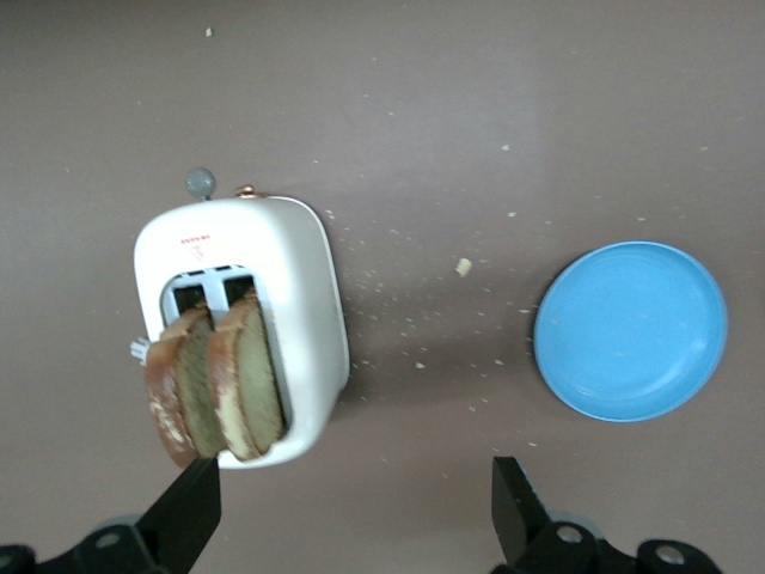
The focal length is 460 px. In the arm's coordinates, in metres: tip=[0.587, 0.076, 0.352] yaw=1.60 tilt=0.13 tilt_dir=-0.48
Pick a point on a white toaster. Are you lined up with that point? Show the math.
White toaster: at (305, 275)
Spot straight below the gripper: (397, 282)
Offset right in the picture ≈ -0.070 m
Offset up in the picture ≈ 0.031 m
Picture right, in the arm's axes = (cos(yaw), sin(yaw)) = (cos(1.60), sin(1.60)) = (-0.029, 1.000)
Picture up, in the arm's axes = (-sin(yaw), cos(yaw)) = (-1.000, -0.029)
Move = offset right × picture right + offset up × picture up = -0.070 × (-0.029, 1.000) + 0.031 × (-1.000, -0.029) = (-0.029, -0.071) m
New position = tip + move = (0.587, 0.076) + (-0.029, -0.071) = (0.558, 0.005) m
Length of the move = √((-0.029)² + (-0.071)²) = 0.077 m
Lined up (within 0.02 m)? 0.077 ≥ 0.02, so no
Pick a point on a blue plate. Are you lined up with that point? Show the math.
Blue plate: at (630, 331)
Spot straight below the gripper: (397, 282)
Offset right in the picture ≈ 0.256 m
Offset up in the picture ≈ -0.057 m
Picture right, in the arm's axes = (cos(yaw), sin(yaw)) = (cos(1.60), sin(1.60)) = (-0.029, 1.000)
Picture up, in the arm's axes = (-sin(yaw), cos(yaw)) = (-1.000, -0.029)
Move = offset right × picture right + offset up × picture up = 0.256 × (-0.029, 1.000) + (-0.057) × (-1.000, -0.029) = (0.050, 0.258) m
New position = tip + move = (0.587, 0.076) + (0.050, 0.258) = (0.637, 0.334) m
Length of the move = √(0.050² + 0.258²) = 0.263 m
Lined up (within 0.02 m)? 0.263 ≥ 0.02, so no
